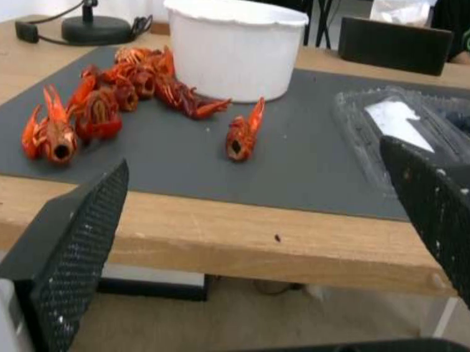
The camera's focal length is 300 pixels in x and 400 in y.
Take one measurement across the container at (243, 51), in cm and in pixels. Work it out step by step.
True span ≈ 18.0 cm
Edge pixels: (172, 40), (295, 59)
Span in the image = sqrt((295 - 172)^2 + (59 - 40)^2) = 124 px
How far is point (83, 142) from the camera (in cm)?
30.6
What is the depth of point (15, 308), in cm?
6.2
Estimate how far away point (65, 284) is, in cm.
7.3
